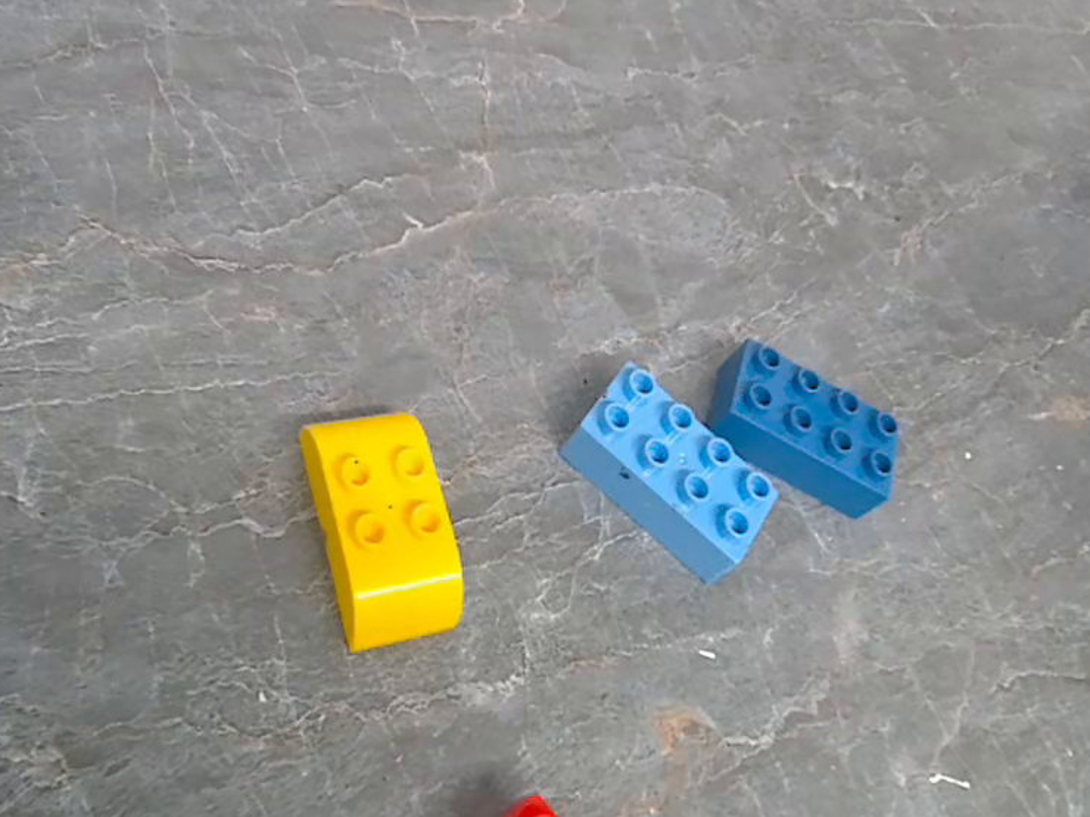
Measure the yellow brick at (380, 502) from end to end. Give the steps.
Real size ≈ 5.9 cm
Edges: (360, 418), (412, 636)
Size in pixels = √((412 - 360)² + (636 - 418)²) = 224 px
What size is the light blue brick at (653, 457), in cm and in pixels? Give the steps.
Real size ≈ 6.4 cm
Edges: (594, 406), (752, 543)
Size in pixels = √((752 - 594)² + (543 - 406)²) = 209 px
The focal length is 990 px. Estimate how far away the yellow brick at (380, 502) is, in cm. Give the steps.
Depth = focal length × real size / size in pixels = 990 × 5.9 / 224 = 26.1 cm
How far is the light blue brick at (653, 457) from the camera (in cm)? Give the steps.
Depth = focal length × real size / size in pixels = 990 × 6.4 / 209 = 30.3 cm
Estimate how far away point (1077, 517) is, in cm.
39.0
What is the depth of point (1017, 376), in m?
0.41
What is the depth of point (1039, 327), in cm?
42.9
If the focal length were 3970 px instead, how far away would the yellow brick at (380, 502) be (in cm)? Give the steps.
Depth = focal length × real size / size in pixels = 3970 × 5.9 / 224 = 104.6 cm
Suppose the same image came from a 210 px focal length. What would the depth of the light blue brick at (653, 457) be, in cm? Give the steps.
Depth = focal length × real size / size in pixels = 210 × 6.4 / 209 = 6.4 cm
